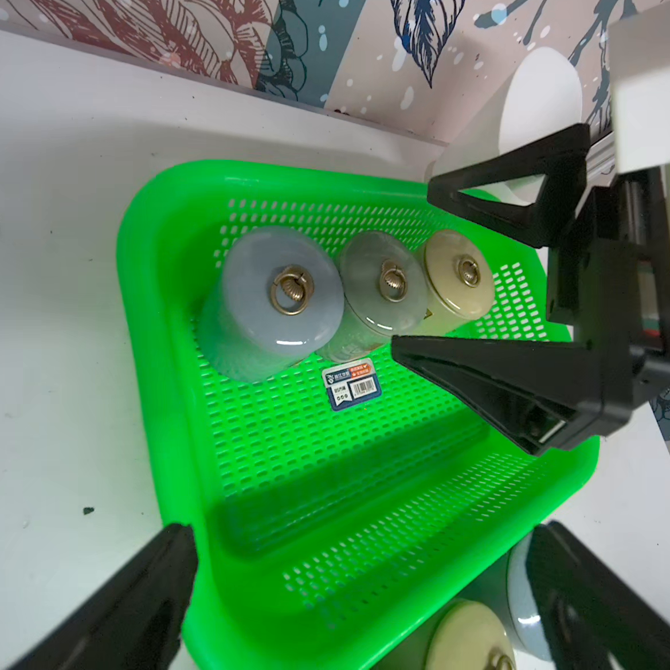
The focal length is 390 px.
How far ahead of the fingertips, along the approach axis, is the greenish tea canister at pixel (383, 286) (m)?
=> 0.186m
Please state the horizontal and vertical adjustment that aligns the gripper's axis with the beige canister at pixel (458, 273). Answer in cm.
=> right by 7.7cm, down by 2.4cm
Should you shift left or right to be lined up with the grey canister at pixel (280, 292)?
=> left
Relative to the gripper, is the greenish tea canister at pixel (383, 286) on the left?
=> no
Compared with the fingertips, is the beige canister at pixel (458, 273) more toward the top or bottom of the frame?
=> top
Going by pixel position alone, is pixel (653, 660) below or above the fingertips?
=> below
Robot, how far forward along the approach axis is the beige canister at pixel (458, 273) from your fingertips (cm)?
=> 23.6cm
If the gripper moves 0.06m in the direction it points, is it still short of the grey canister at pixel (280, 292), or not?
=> yes
